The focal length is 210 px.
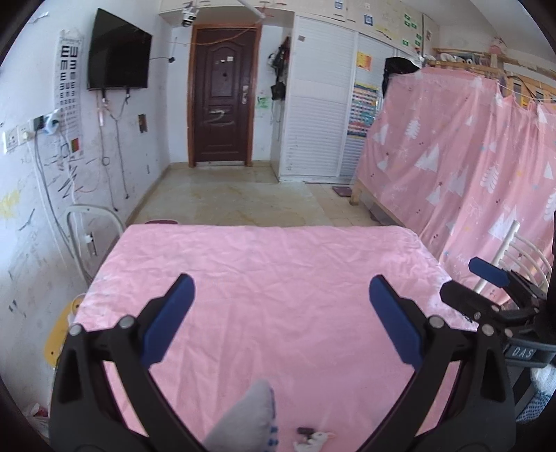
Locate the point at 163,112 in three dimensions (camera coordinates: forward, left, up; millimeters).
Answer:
(2136, 1462, 1344)

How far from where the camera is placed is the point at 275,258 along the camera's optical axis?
31.6cm

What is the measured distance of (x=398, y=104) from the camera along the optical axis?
1.491 metres

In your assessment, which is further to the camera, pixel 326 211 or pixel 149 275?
pixel 326 211

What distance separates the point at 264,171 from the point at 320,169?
29.36 inches

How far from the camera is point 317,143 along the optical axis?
7.786 feet

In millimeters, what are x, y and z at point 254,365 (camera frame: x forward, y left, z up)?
(173, 26, -142)

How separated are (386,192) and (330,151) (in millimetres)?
1043

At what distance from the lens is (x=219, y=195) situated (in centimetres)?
211.8

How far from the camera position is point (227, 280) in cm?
26.8

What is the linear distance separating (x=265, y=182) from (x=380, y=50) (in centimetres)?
230.6

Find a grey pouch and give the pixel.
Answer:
(245,421)

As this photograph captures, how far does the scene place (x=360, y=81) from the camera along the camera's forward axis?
2.052m

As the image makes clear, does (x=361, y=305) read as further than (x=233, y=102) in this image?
No

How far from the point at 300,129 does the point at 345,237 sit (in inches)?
84.45

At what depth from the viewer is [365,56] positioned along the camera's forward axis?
1.870 meters

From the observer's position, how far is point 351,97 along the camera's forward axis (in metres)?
2.119

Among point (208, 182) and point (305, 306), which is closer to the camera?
point (305, 306)
